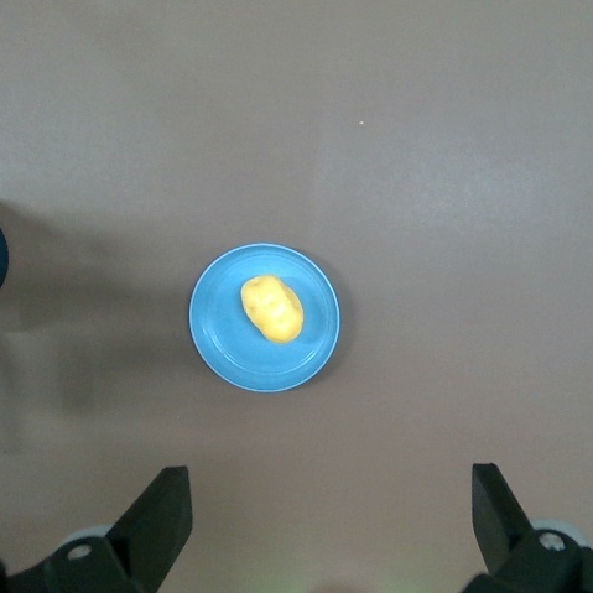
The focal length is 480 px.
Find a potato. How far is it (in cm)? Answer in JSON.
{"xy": [274, 308], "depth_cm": 59.6}
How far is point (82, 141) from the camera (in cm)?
61.7
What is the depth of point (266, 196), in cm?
62.6
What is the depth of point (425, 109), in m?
0.61
